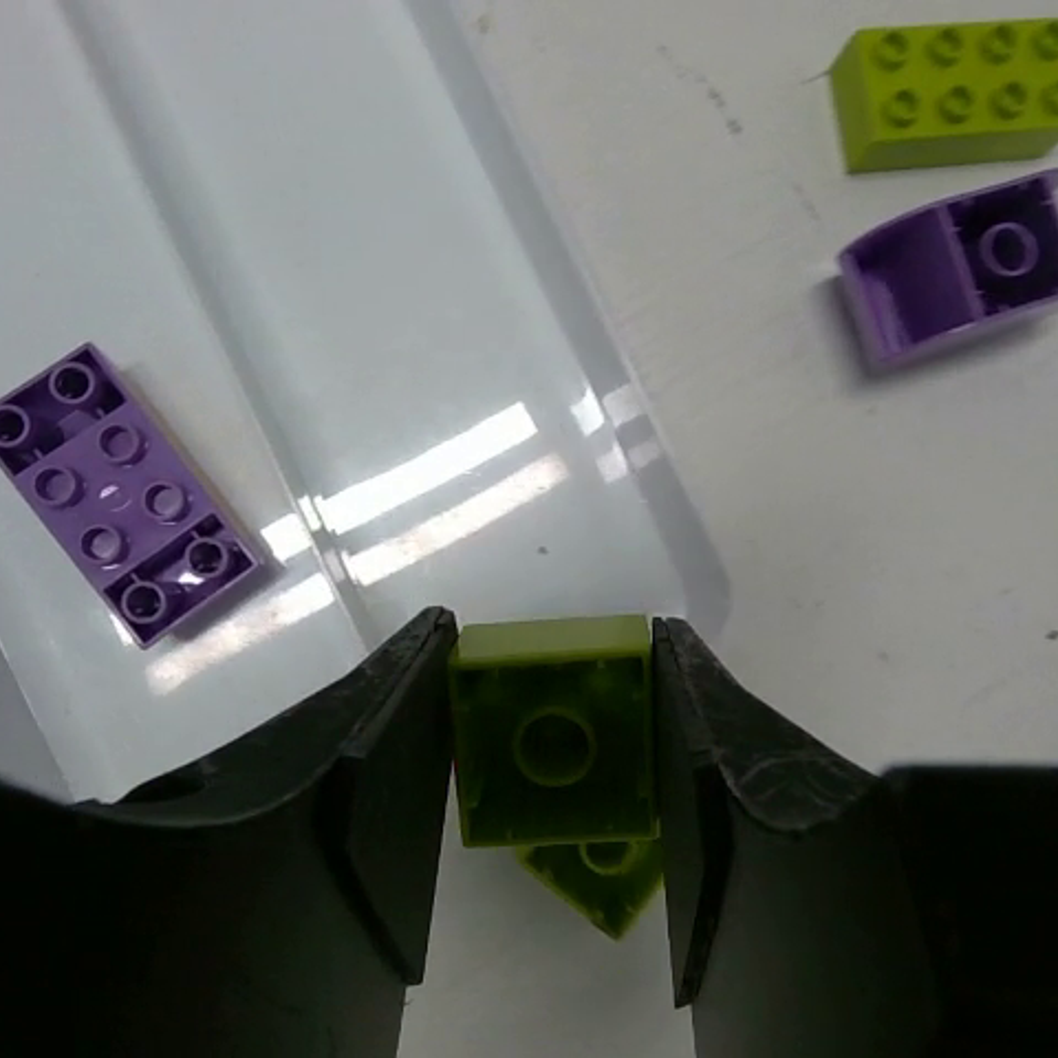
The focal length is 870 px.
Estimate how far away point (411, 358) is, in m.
0.223
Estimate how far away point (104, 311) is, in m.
0.211
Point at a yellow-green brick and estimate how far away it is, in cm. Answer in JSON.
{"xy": [554, 761], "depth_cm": 13.4}
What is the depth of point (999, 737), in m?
0.243
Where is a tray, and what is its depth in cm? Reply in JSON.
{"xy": [340, 199], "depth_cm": 22.2}
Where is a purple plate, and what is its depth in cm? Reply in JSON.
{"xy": [115, 490], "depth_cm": 19.1}
